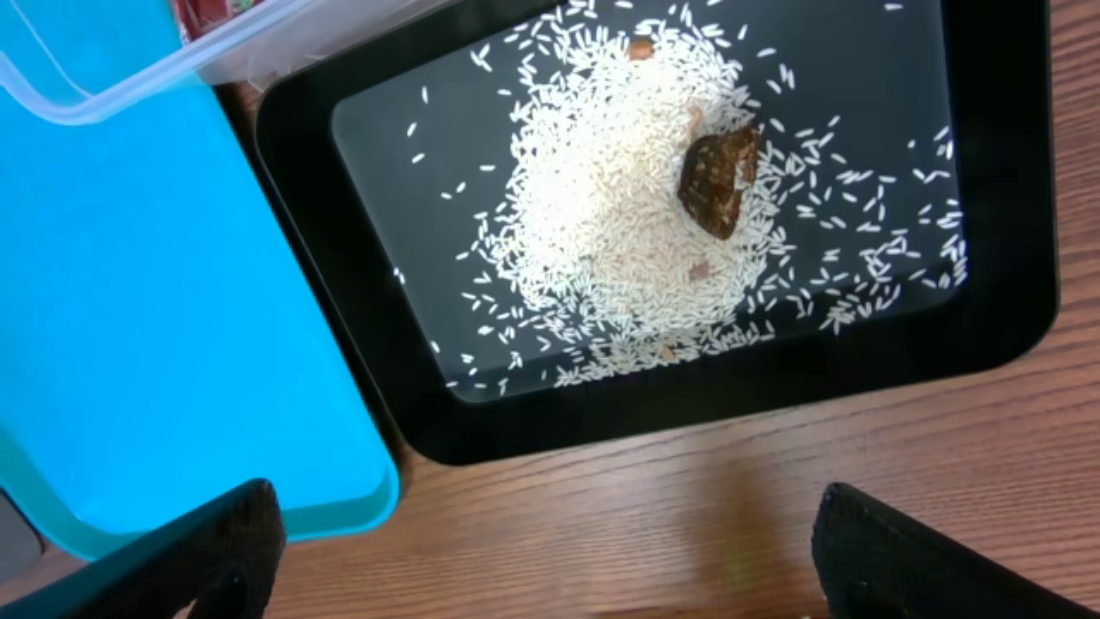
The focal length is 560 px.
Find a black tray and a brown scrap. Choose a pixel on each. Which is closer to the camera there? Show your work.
Black tray: at (968, 334), depth ≈ 23.0 cm
Brown scrap: at (719, 160), depth ≈ 20.9 cm
Compare the depths: 20.9 < 23.0
Closer: brown scrap
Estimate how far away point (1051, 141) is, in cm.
19.0
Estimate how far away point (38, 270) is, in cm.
32.2
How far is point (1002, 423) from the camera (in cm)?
25.6
